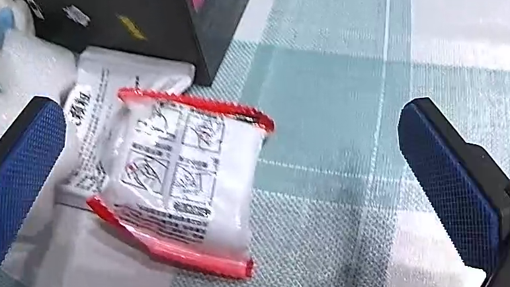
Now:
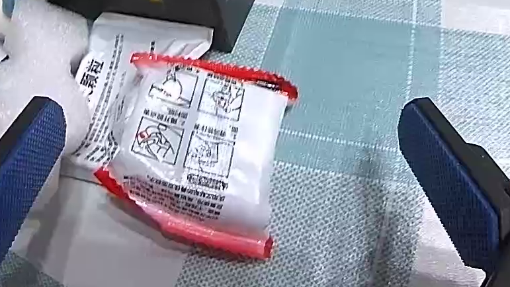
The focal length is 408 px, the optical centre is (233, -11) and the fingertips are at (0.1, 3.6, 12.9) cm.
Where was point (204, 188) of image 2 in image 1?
[189, 214]
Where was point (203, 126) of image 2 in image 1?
[186, 158]
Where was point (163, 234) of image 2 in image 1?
[150, 257]
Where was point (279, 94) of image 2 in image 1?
[257, 127]
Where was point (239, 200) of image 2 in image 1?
[222, 225]
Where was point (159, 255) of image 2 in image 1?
[147, 276]
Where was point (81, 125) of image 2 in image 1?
[71, 154]
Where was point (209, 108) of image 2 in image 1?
[192, 141]
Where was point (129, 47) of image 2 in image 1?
[115, 81]
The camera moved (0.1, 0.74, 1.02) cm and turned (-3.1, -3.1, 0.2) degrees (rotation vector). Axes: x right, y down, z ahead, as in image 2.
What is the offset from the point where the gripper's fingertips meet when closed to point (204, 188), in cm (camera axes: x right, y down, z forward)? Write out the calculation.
Match in image 1: (189, 214)
Lens distortion: too large to triangulate
Depth by eye ≈ 11.4 cm
Right of the camera ≈ -0.9 cm
Down from the camera ≈ 6.1 cm
From the fingertips = (right, down, depth) - fingertips = (-0.9, 6.1, 11.4) - (0.1, 3.6, 12.9) = (-1.0, 2.5, -1.5) cm
Would closing now pinch that exact spot? no
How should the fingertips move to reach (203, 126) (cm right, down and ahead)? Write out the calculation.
Match in image 1: (186, 158)
Lens distortion: too large to triangulate
Depth by eye ≈ 12.5 cm
Right of the camera ≈ -1.0 cm
Down from the camera ≈ 4.4 cm
From the fingertips = (right, down, depth) - fingertips = (-1.0, 4.4, 12.5) - (0.1, 3.6, 12.9) = (-1.1, 0.8, -0.4) cm
Would closing now pinch that exact spot? yes
